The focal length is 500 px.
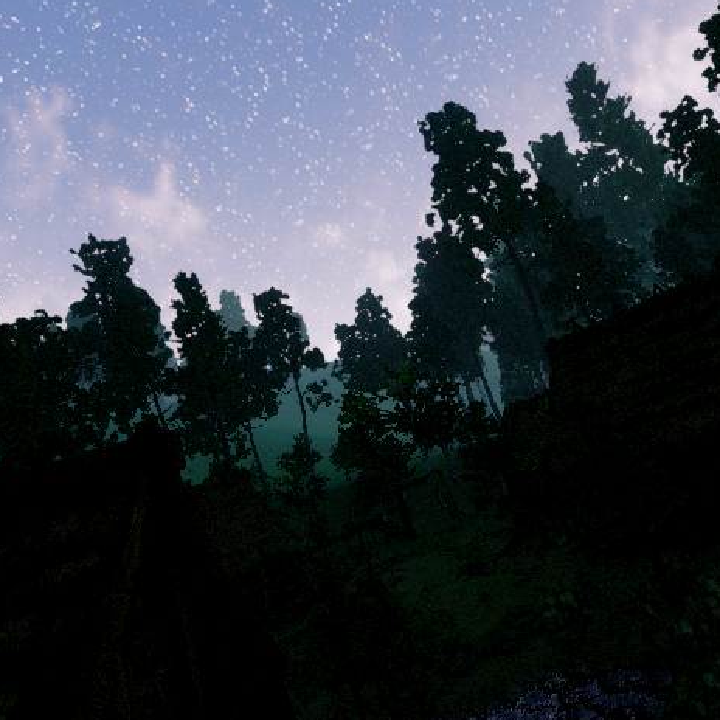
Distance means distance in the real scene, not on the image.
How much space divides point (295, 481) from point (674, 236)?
62959mm

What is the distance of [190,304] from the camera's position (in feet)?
221

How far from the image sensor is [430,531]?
122ft

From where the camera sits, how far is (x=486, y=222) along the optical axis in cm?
6661

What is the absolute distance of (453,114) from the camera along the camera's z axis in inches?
2965

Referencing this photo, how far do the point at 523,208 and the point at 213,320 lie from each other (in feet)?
155

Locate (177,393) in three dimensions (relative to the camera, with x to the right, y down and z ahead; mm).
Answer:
(-22945, 3879, 65131)

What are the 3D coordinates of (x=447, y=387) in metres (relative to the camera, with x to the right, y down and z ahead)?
(8.51, 2.46, 48.13)

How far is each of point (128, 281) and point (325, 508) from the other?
139 ft

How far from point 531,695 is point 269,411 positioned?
6005 cm

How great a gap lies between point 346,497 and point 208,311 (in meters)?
31.9

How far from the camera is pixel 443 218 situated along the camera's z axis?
76647 mm

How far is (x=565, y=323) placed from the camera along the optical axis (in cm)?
6674

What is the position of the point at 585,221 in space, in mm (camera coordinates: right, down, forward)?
(35410, -21887, 74082)

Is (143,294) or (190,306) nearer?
(190,306)

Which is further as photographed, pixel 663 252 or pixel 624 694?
pixel 663 252

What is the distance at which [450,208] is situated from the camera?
7448cm

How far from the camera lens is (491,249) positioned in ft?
222

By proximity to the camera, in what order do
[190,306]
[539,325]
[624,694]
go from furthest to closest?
1. [539,325]
2. [190,306]
3. [624,694]

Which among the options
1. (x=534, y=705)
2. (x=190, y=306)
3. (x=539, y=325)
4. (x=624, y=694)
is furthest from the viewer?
(x=539, y=325)

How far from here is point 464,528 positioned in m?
33.1

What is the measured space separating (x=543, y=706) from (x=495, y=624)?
13.0 ft

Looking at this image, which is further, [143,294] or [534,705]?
[143,294]
